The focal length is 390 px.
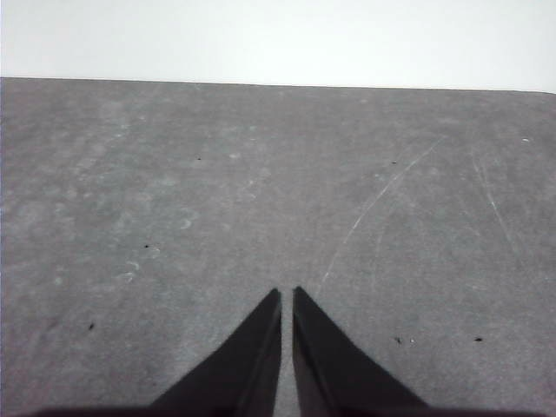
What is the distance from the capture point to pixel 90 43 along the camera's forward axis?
0.664 meters

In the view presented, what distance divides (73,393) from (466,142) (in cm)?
50.9

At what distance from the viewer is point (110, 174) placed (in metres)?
0.416

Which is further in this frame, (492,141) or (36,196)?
(492,141)

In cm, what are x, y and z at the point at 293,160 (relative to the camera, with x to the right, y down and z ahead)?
(1.0, -5.5, 46.1)

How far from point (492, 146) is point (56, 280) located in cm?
51.2

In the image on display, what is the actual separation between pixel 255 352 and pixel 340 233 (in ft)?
0.883

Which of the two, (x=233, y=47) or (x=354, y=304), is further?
(x=233, y=47)

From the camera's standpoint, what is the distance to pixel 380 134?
1.757 ft

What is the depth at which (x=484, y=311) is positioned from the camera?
0.278 meters

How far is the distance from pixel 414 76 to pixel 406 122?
16.2 centimetres

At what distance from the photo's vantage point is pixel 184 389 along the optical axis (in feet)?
0.233

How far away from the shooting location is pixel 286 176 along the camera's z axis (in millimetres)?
428

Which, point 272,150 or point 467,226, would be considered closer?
point 467,226

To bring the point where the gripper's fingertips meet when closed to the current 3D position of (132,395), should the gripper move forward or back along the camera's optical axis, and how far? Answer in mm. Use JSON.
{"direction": "forward", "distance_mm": 92}

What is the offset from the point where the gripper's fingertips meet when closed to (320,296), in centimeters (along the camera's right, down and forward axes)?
(2.4, 3.5, 15.9)

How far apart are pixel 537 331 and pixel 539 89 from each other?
60.1 centimetres

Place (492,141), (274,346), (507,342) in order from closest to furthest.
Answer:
(274,346) < (507,342) < (492,141)

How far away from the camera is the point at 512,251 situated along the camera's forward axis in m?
0.335

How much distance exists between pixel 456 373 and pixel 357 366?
0.193 metres

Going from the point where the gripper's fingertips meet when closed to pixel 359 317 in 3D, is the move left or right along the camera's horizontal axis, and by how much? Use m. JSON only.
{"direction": "right", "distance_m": 0.050}

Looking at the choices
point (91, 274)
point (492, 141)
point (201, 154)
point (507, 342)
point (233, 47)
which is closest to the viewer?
point (507, 342)

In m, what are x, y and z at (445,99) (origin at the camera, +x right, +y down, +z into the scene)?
(0.273, -0.184, 0.671)

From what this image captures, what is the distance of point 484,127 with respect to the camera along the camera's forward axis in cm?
57.3

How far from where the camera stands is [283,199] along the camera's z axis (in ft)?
1.275

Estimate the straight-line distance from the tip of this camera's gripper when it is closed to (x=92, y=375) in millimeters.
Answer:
164

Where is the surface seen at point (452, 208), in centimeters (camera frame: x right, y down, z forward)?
(16.5, 0.2, 38.7)
